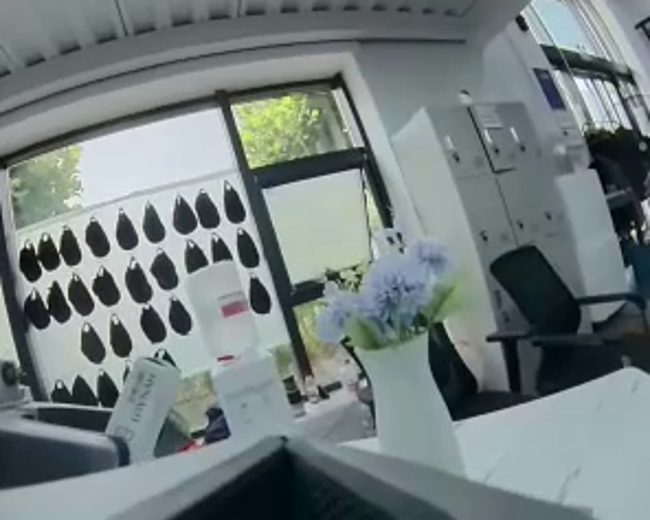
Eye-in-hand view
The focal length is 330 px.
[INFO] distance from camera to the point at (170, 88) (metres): 1.948
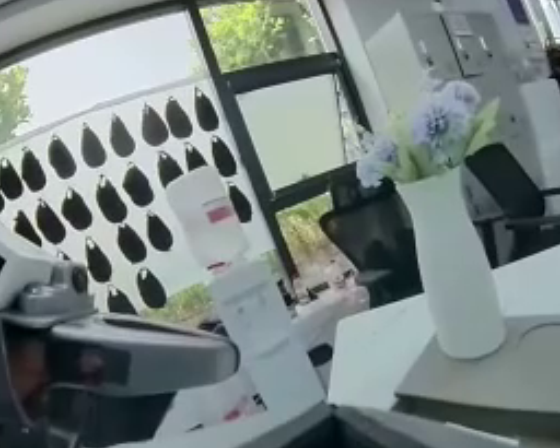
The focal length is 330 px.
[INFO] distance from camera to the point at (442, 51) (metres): 1.716
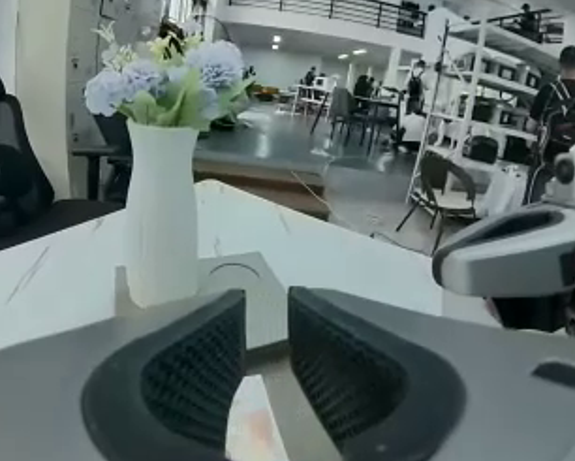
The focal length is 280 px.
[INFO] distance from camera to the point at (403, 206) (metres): 2.882
